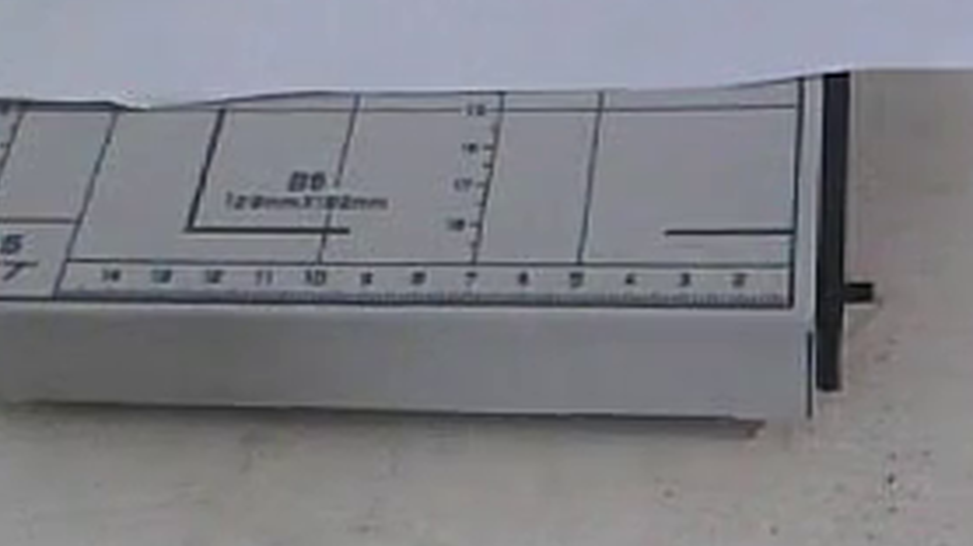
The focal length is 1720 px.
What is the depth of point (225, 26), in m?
0.365
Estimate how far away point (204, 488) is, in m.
0.350
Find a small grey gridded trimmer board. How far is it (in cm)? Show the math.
Position in the image: (621, 250)
Edges: (372, 96), (372, 407)
Size in pixels = 407 − 96 = 311 px
True size ≈ 6.3 cm
Distance from the camera = focal length × true size / size in pixels = 1720 × 6.3 / 311 = 34.8 cm
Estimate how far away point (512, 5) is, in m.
0.360
